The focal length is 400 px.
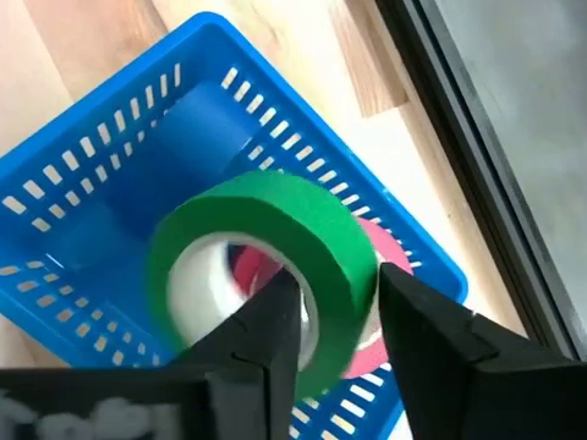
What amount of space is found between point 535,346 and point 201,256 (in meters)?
0.087

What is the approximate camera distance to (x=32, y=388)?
0.034 m

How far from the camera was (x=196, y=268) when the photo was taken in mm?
119

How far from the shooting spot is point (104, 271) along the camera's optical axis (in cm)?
16.7

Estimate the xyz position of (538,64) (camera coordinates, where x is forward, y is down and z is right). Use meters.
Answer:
(1.695, -0.691, 1.086)

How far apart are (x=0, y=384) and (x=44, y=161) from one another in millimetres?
105

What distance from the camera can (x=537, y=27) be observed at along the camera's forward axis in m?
1.729

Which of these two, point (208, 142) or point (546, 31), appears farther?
point (546, 31)

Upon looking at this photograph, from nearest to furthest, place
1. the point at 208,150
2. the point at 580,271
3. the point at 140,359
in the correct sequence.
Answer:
the point at 208,150 → the point at 140,359 → the point at 580,271

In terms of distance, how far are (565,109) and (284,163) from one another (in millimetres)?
2033

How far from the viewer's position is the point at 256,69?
15.0 centimetres

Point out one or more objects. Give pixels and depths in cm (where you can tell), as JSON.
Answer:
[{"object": "green tape roll", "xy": [269, 264]}, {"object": "blue basket", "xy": [104, 183], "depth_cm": 16.0}]

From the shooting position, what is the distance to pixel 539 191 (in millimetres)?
1562

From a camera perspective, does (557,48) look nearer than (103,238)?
No

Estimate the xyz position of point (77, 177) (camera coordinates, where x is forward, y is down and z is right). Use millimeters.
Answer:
(143, -15, -77)

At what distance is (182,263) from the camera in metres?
0.113

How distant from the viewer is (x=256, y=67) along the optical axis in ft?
0.490

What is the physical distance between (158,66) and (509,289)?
0.829 feet
